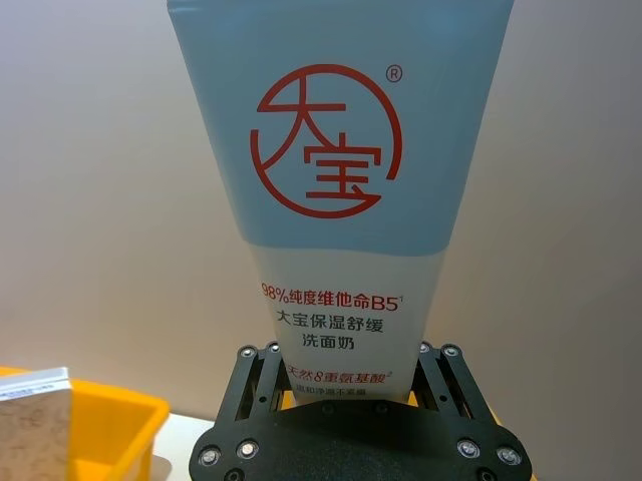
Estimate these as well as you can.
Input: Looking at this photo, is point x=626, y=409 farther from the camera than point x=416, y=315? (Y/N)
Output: Y.
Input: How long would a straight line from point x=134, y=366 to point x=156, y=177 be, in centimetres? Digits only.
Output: 21.1
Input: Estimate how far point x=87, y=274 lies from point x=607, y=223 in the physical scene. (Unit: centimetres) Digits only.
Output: 54.0
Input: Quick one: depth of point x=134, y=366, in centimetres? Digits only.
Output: 43.5
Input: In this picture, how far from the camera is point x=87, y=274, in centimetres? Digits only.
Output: 41.7
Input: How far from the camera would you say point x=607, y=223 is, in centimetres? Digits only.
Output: 39.3
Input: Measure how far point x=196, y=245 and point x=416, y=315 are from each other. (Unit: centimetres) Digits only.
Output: 33.5
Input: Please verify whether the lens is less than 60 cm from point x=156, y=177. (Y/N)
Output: Y.
